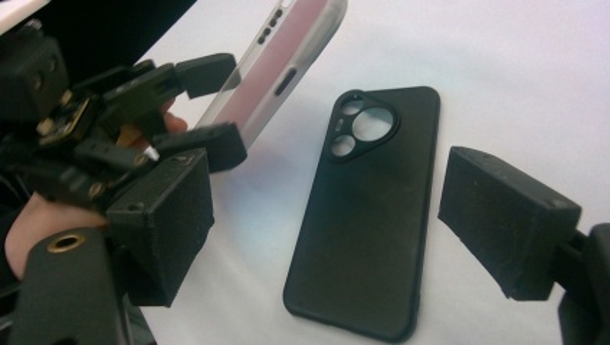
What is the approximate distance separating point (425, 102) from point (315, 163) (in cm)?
8.7

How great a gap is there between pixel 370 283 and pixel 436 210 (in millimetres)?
57

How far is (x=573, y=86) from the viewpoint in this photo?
7.06 inches

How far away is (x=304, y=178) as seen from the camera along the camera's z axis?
0.234 meters

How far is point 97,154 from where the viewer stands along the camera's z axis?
5.99 inches

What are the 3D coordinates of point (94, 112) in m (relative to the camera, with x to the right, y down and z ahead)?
(-0.122, -0.035, 0.181)

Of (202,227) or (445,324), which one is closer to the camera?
(202,227)

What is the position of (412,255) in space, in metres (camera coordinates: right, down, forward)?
(0.058, 0.044, 0.167)

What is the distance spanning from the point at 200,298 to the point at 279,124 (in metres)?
0.152

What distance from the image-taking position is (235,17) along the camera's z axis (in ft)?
1.350

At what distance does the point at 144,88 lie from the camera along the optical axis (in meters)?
0.195

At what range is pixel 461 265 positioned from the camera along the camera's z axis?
0.162m

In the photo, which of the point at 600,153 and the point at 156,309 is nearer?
the point at 600,153

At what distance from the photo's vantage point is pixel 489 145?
0.606 feet

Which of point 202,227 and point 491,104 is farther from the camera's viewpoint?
point 491,104

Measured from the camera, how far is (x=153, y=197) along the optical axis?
7.1cm
